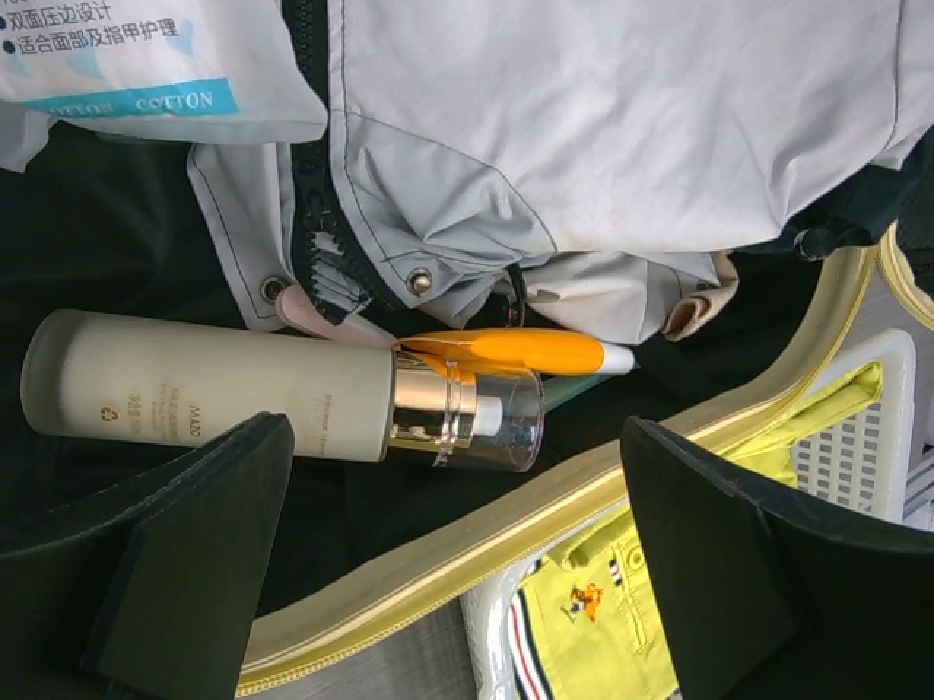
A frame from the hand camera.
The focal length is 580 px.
Prompt: Should a hand pushing the pale lotion bottle at (221, 401) toward the gripper rest on its right side, camera's view? Return JSON.
Response: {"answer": "no"}

Prompt: To grab the pale lotion bottle at (221, 401), should the gripper move toward the left or right side of the image? Return JSON.
Response: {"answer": "left"}

